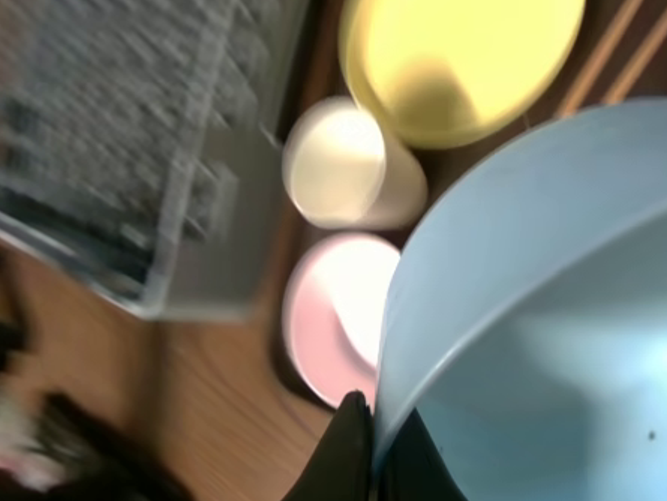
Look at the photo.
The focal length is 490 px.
How far is the spot at (594, 27) from where the picture was taken? (Unit: inches) No need to be exact. Answer in JSON. Answer: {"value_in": 12}
Compute the depth of the spot at (102, 300) in camera coordinates. (Unit: inches) No need to be exact. Answer in JSON. Answer: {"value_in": 24}
I want to know how far the spot at (11, 321) is from the camera. (Unit: inches) No need to be exact. Answer in JSON. Answer: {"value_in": 16}
